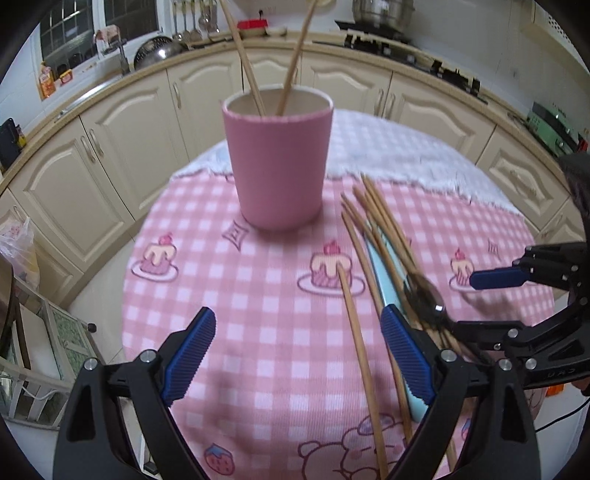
Need to know if pixel <418, 161> is further from the camera than pixel <422, 414>.

Yes

From this vantage point, how far off is pixel <342, 237>?

20.5 cm

Give me the range from the camera to pixel <184, 140>.

97.5 cm

